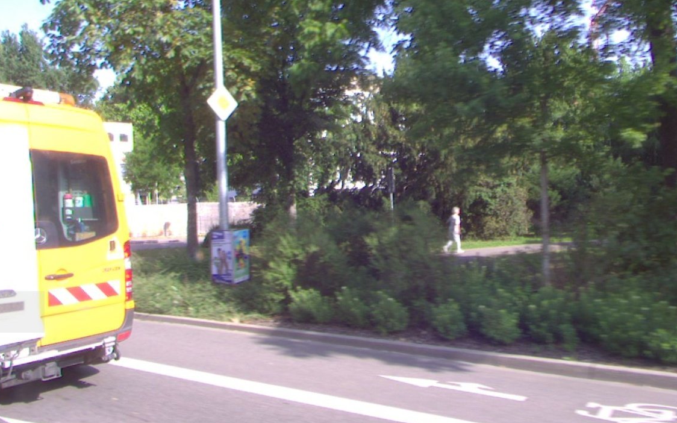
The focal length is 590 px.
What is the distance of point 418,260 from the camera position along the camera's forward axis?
292 inches

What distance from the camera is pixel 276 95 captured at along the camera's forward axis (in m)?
23.4

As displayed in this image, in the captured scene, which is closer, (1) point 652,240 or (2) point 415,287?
(2) point 415,287

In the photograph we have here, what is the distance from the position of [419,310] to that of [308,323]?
1673mm

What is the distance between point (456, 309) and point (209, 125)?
304 inches

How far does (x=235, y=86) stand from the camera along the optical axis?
485 inches

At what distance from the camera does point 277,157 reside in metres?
25.9

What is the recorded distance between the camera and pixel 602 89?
9599mm

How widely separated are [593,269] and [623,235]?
1925 mm

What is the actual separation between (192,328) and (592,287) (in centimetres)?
554

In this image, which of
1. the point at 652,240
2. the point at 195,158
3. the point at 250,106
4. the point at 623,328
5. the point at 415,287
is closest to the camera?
the point at 623,328

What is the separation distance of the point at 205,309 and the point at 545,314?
5315 millimetres

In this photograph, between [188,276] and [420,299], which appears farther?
[188,276]

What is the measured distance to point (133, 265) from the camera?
5753 millimetres

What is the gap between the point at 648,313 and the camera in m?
5.71

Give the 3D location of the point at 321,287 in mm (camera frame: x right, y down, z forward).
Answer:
(-254, 1131, 9241)

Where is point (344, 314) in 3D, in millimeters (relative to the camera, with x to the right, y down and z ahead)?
(93, 1366, 8137)

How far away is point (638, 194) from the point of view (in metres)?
8.16

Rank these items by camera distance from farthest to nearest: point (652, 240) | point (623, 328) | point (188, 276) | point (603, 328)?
point (188, 276), point (652, 240), point (603, 328), point (623, 328)

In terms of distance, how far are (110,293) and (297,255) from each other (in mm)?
3540

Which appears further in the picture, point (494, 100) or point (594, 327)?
point (494, 100)

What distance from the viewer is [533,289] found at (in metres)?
7.74

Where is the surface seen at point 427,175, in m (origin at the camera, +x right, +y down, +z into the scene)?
(3.98, -1.56, 26.10)
